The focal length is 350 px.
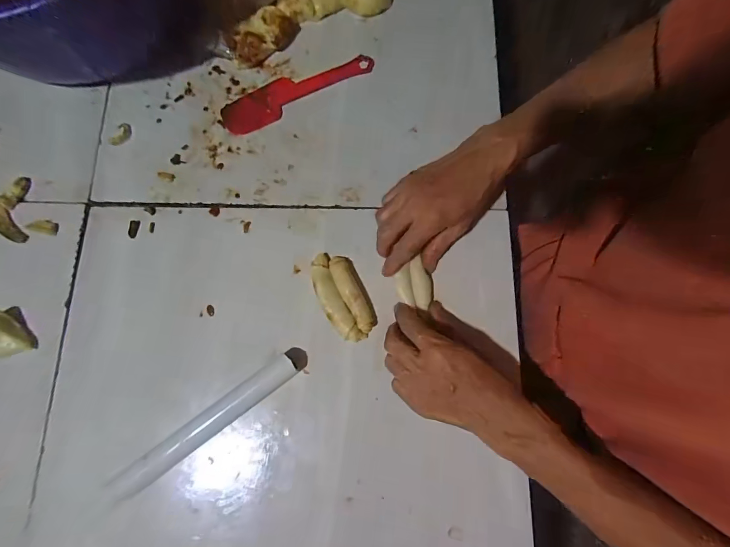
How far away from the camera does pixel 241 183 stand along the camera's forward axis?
427 mm

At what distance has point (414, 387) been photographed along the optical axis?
32.1cm

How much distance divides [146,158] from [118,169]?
3.3cm

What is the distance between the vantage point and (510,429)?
0.978ft

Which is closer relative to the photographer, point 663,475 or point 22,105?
point 663,475

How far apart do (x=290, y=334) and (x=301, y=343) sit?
0.021 m

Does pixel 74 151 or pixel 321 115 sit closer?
pixel 321 115

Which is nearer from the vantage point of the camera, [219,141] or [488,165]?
[488,165]

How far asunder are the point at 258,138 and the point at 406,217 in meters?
0.224

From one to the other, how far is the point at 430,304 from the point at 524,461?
16.3cm

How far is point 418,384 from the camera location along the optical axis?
1.045 ft

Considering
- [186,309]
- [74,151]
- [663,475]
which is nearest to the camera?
[663,475]

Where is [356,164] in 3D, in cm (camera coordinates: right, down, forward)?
(-1.0, -13.3, 43.2)

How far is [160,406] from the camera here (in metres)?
0.413

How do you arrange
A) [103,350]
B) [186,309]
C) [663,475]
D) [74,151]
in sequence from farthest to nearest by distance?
1. [74,151]
2. [186,309]
3. [103,350]
4. [663,475]

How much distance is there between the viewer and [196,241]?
1.569 feet

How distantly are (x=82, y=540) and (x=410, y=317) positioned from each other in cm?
43.3

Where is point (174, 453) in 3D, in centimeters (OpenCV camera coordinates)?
(-18.8, 17.7, 34.9)

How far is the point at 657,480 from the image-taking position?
0.275 m

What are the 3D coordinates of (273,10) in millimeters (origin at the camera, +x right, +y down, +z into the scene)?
(-115, -330, 445)

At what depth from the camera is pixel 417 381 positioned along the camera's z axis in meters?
0.319

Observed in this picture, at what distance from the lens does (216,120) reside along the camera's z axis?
1.457 ft

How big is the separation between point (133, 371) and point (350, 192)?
334 mm
